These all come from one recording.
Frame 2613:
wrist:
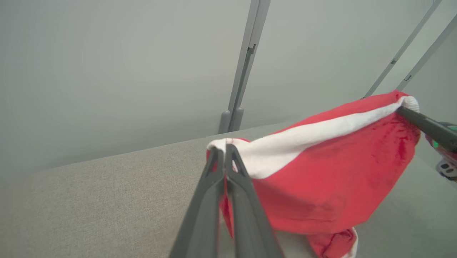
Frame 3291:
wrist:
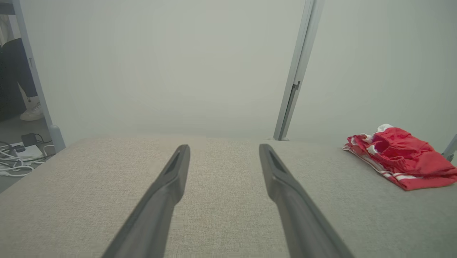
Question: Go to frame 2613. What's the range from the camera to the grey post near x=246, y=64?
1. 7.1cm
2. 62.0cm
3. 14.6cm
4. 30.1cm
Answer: 2.

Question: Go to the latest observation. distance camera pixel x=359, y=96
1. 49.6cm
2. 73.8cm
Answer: 2.

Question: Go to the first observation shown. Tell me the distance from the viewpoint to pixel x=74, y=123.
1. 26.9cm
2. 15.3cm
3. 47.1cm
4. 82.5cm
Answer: 3.

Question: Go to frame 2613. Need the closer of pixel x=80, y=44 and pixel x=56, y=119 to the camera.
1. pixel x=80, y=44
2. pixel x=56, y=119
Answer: 1.

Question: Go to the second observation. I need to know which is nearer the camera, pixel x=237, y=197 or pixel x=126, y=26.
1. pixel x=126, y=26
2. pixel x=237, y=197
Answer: 2.

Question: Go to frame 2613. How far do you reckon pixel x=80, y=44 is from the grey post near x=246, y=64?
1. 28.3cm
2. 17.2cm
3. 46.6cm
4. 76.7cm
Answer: 3.

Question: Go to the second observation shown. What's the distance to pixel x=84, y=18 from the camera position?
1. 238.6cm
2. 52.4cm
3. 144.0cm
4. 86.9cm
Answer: 2.

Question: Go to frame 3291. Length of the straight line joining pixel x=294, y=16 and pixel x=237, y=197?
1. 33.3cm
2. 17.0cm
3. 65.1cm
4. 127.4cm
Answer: 3.

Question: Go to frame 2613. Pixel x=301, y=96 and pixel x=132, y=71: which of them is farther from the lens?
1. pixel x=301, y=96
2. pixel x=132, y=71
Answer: 1.

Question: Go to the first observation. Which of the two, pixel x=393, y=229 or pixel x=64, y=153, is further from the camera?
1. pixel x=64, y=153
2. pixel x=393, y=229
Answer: 1.

